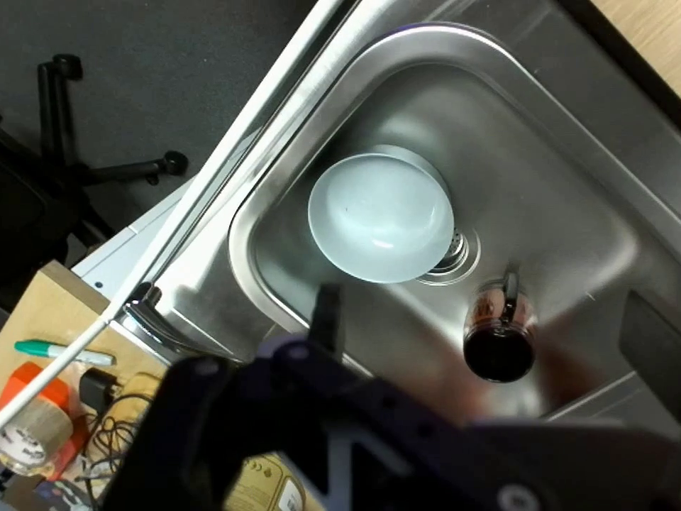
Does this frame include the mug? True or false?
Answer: true
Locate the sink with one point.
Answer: (528, 163)
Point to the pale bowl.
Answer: (381, 216)
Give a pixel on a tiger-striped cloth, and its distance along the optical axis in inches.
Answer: The camera can't see the tiger-striped cloth from here.
